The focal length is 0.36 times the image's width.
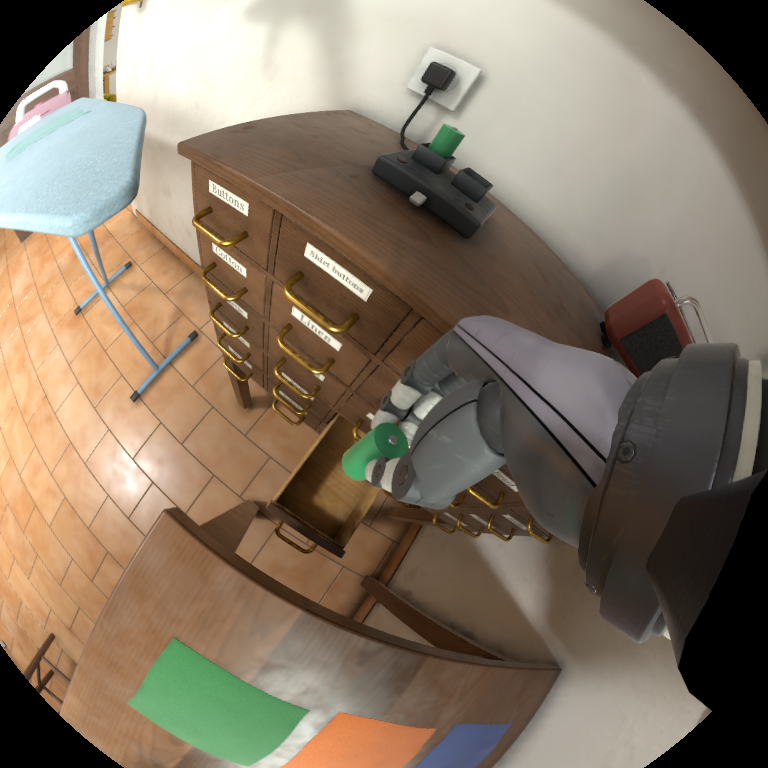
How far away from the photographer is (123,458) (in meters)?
0.675

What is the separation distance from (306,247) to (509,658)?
690 millimetres

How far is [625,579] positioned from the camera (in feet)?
0.076

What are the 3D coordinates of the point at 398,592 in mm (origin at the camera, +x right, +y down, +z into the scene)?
(48, 696, 752)

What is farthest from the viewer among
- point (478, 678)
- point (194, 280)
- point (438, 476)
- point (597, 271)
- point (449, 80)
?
point (194, 280)

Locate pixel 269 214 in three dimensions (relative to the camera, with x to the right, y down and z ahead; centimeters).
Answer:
(-10.0, -14.9, 20.0)

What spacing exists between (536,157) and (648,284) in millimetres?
229

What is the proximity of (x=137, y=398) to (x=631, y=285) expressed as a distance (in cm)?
140.7

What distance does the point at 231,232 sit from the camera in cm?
24.1

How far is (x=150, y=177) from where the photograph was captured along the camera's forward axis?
2.144ft

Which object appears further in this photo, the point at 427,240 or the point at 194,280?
the point at 194,280

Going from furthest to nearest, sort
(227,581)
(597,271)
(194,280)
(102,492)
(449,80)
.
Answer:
(194,280) > (102,492) > (597,271) > (449,80) > (227,581)

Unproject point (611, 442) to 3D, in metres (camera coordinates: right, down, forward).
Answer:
(0.042, 0.011, 0.039)

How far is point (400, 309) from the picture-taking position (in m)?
0.213

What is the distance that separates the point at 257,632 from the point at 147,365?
1104 mm

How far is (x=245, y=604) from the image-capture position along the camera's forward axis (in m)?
0.152

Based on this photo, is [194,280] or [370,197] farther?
[194,280]

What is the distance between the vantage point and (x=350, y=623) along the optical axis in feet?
0.622

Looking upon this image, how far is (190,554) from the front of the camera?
0.151 meters

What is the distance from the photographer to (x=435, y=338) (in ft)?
0.712

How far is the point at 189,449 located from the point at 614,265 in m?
1.230

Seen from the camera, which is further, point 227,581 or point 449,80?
point 449,80

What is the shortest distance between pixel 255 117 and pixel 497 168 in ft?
1.727
